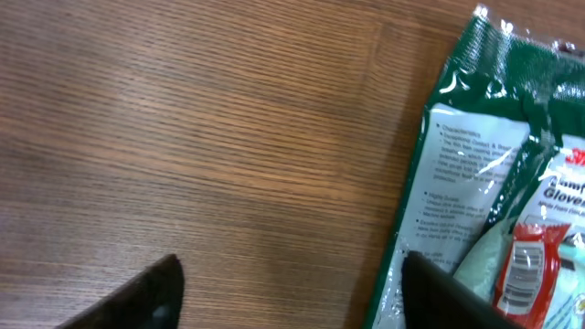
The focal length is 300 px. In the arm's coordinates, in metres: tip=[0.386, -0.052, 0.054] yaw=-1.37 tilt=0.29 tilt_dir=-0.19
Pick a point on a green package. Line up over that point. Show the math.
Green package: at (505, 79)
Where the gripper would land: (277, 207)
Offset right in the image ~ 0.115 m
Offset up in the image ~ 0.067 m
Image right, in the arm's axes = (cos(yaw), sin(yaw)) = (cos(-1.37), sin(-1.37)) = (0.199, -0.980)
Image up, in the arm's axes = (-sin(yaw), cos(yaw)) = (0.980, 0.199)
Move = offset right * image right + offset up * image up = 0.115 * (0.199, -0.980) + 0.067 * (0.980, 0.199) = (0.089, -0.099) m
New position = tip + move = (0.386, -0.052) + (0.089, -0.099) = (0.475, -0.151) m
Distance to move = sqrt(0.089**2 + (-0.099)**2) = 0.133 m
Already lined up (within 0.02 m)? 0.133 >= 0.02, so no
